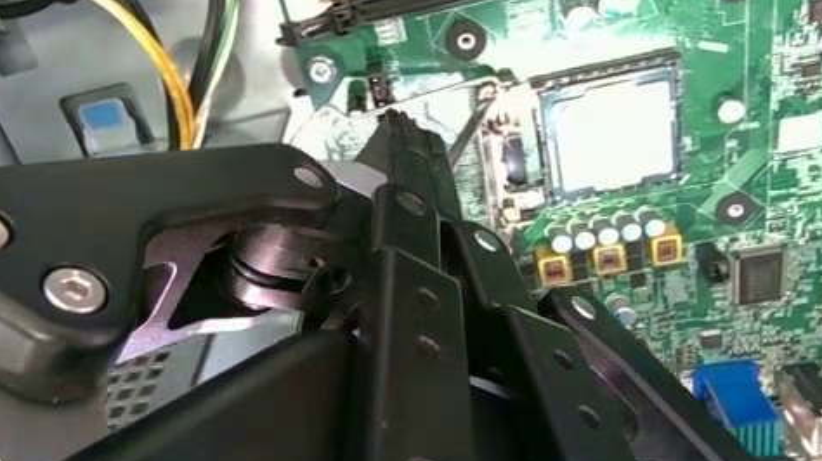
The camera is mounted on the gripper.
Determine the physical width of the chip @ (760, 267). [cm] 1.6 centimeters
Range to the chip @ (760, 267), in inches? 9.1 inches
